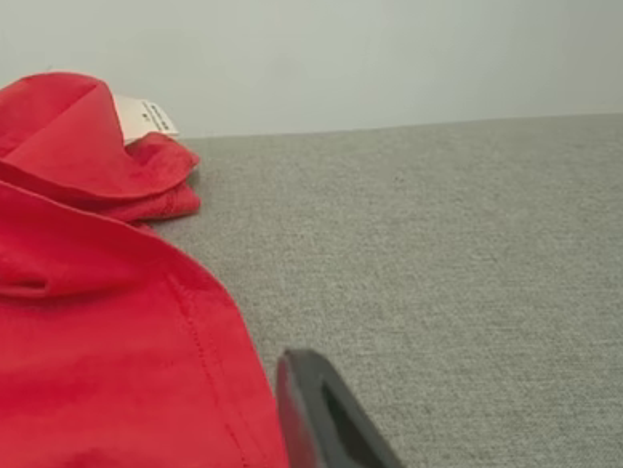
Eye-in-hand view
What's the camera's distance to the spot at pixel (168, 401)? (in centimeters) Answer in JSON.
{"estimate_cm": 21.8}

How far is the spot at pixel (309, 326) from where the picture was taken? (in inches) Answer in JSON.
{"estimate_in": 10.3}

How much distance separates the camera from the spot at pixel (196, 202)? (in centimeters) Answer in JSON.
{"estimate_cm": 33.3}

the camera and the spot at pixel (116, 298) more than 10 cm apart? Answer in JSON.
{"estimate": true}

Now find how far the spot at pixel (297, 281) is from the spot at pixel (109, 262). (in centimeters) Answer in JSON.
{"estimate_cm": 6.8}

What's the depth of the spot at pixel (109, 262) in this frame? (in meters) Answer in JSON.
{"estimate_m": 0.259}

